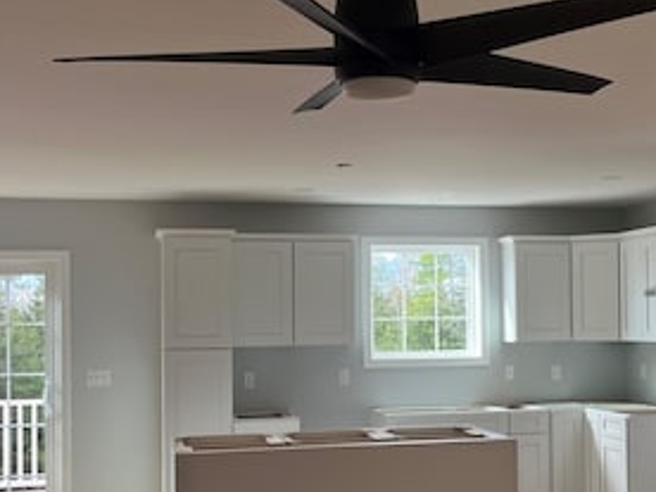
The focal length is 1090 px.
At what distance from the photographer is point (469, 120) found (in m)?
4.90

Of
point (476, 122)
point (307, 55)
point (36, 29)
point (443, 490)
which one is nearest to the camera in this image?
point (307, 55)

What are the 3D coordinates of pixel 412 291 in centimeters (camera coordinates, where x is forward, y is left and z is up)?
(864, -68, -36)

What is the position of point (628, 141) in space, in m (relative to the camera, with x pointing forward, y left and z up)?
(5.47, -1.53, 0.53)

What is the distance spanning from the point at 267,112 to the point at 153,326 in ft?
12.1

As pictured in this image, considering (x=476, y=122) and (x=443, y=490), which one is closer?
(x=476, y=122)

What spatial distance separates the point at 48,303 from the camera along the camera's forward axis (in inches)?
317

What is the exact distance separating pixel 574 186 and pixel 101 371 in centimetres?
361

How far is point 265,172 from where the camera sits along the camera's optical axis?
21.7ft

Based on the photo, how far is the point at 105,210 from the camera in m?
8.09

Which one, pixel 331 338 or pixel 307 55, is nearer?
pixel 307 55

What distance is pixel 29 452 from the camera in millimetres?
7996

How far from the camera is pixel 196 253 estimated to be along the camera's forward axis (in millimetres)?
7739

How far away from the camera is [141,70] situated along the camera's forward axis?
394 centimetres

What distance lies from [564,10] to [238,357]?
641 cm

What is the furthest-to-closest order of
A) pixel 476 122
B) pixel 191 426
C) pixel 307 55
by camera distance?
pixel 191 426
pixel 476 122
pixel 307 55

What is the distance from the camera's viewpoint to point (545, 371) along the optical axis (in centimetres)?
868

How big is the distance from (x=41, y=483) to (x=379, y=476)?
3197 mm

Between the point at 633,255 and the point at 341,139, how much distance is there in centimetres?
354

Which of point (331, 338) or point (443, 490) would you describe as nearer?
point (443, 490)

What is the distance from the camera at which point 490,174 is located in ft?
22.1

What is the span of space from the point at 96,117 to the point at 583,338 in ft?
15.6

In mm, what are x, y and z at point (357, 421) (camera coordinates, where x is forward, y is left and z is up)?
(8376, -234, -1361)
